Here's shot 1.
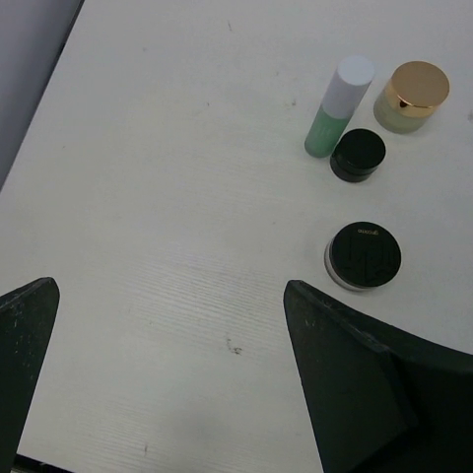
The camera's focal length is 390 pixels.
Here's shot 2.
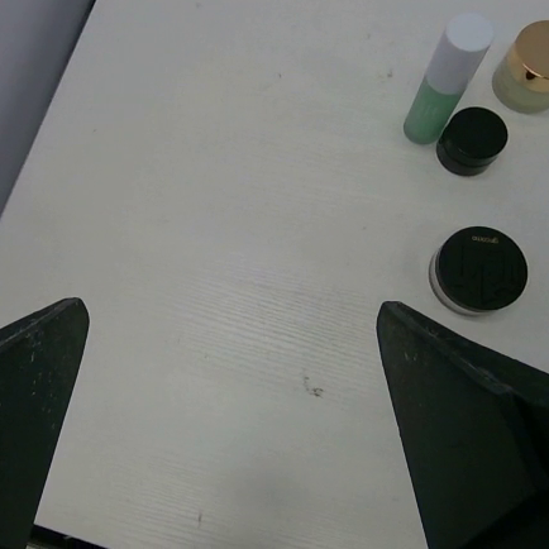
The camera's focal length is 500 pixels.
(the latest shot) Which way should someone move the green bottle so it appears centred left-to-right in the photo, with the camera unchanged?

left

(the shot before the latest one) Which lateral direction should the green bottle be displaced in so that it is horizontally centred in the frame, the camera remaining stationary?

left

